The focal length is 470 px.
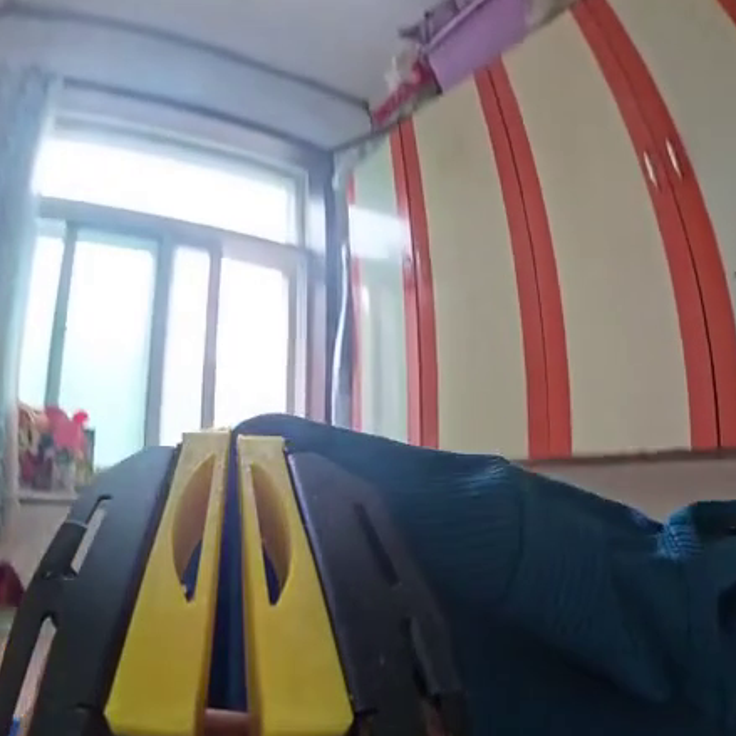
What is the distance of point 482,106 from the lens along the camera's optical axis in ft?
7.675

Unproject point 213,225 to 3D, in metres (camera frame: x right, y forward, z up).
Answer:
(-0.983, 3.024, 0.985)

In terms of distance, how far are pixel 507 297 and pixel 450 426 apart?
62.8cm

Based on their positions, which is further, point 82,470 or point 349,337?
point 349,337

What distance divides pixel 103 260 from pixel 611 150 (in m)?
2.678

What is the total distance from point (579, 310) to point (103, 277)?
8.139 feet

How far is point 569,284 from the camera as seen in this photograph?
187.7 centimetres

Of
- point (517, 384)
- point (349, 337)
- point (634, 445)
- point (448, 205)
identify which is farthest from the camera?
point (349, 337)

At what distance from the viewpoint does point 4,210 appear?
6.195 ft

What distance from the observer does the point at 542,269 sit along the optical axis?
1.978 meters

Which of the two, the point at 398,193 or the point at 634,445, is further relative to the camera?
the point at 398,193

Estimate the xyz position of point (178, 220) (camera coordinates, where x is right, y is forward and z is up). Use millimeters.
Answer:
(-1156, 2830, 987)

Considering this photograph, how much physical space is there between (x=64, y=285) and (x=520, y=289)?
237.3cm

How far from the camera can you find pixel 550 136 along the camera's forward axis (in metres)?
2.008

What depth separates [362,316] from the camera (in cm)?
286.7

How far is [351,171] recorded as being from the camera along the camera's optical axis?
318.2 centimetres

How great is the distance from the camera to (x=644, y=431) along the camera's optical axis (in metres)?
1.565

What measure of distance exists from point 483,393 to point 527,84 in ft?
4.967

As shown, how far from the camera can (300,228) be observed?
3471 millimetres

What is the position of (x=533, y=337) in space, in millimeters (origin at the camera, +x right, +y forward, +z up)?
(690, 1963, 138)

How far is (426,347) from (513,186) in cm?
87.6

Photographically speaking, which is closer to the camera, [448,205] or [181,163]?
[448,205]

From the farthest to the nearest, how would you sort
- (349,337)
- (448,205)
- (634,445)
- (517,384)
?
(349,337) > (448,205) > (517,384) > (634,445)
